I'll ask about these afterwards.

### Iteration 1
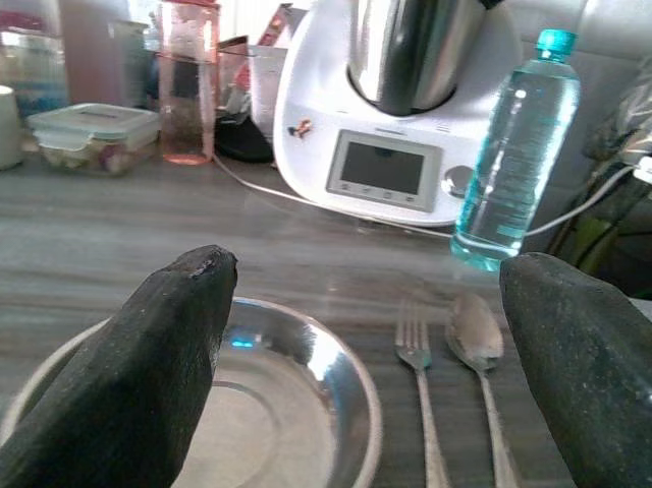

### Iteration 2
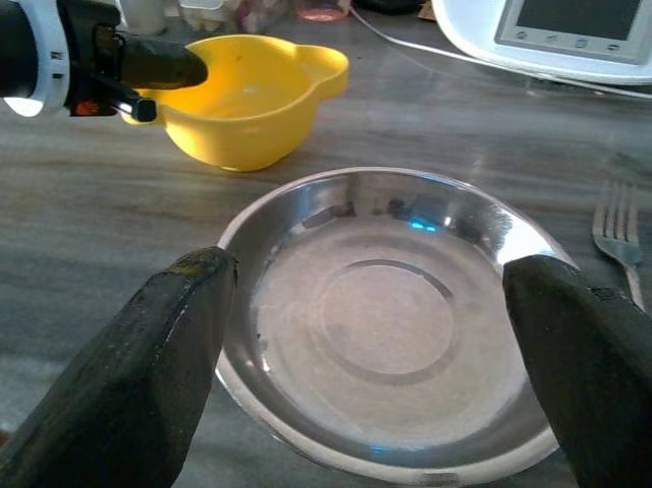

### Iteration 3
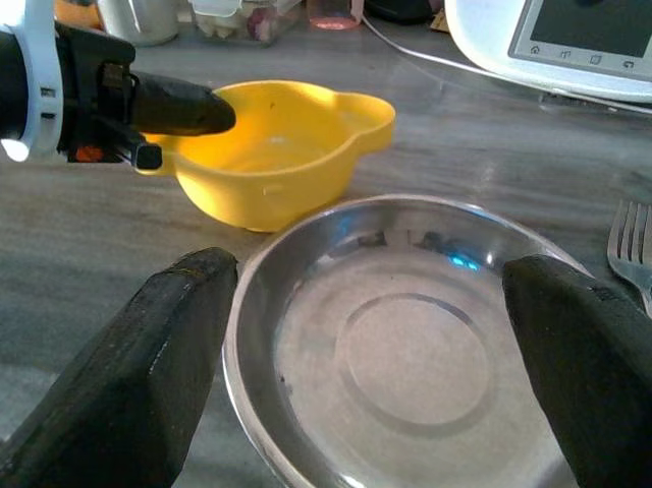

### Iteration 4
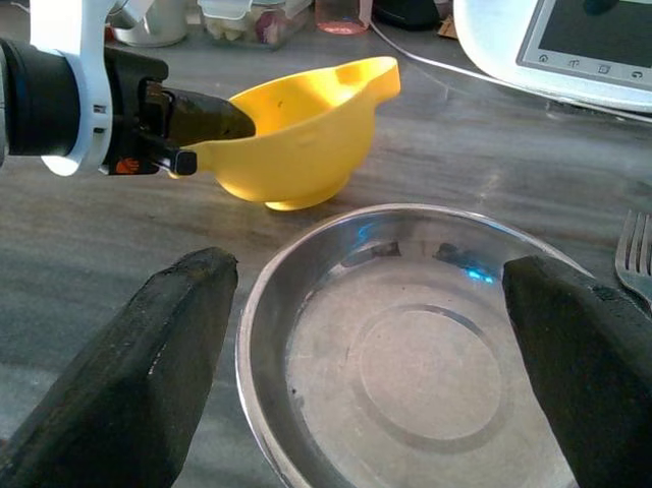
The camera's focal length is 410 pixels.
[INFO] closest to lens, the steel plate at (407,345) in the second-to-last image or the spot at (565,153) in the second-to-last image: the steel plate at (407,345) in the second-to-last image
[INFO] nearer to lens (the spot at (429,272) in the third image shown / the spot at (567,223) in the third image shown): the spot at (429,272) in the third image shown
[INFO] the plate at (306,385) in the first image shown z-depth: 23.0 cm
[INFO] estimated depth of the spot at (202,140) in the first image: 60.8 cm
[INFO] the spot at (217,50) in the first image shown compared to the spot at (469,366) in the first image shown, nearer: the spot at (469,366) in the first image shown
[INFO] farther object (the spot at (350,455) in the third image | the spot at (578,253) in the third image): the spot at (578,253) in the third image
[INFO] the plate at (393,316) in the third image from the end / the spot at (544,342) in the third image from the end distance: 11.3 cm
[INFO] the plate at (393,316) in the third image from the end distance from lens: 19.5 cm
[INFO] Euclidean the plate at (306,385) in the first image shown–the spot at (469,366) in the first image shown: 12.3 cm
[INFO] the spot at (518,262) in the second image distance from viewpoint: 9.6 cm
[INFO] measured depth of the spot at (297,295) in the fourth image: 19.2 cm
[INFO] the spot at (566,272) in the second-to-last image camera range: 8.3 cm
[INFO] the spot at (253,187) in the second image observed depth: 27.2 cm
